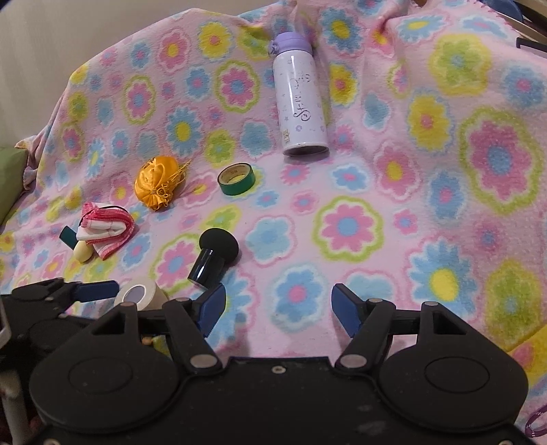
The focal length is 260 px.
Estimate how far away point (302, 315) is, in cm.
18.4
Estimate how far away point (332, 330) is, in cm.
17.1
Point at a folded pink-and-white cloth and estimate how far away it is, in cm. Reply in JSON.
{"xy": [106, 228], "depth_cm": 27.4}
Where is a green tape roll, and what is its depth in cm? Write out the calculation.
Pixel: (237, 179)
Edges: (220, 187), (253, 171)
Span in the image = √((253 − 220)² + (187 − 171)²) = 37 px
Real span ≈ 4.6 cm
Distance from the camera = focal length × real span / span in the image = 260 × 4.6 / 37 = 32.3 cm
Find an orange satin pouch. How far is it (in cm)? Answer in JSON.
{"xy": [157, 183], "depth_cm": 32.2}
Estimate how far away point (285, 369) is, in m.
0.055
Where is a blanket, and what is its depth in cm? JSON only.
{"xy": [427, 205], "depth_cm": 20.4}
